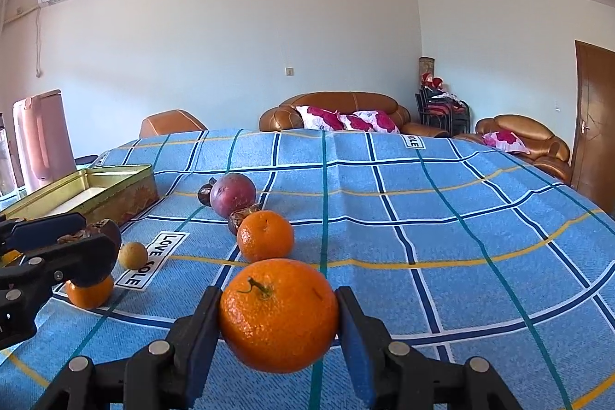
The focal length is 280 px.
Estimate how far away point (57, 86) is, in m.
1.727
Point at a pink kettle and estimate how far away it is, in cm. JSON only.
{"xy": [43, 144], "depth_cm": 39.8}
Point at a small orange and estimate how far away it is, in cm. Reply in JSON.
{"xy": [279, 313], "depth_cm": 9.1}
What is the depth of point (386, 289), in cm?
19.2
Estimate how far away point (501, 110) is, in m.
2.713
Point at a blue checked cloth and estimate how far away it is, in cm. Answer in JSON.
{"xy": [453, 243], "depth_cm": 23.4}
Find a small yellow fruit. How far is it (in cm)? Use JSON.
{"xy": [133, 255], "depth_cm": 22.5}
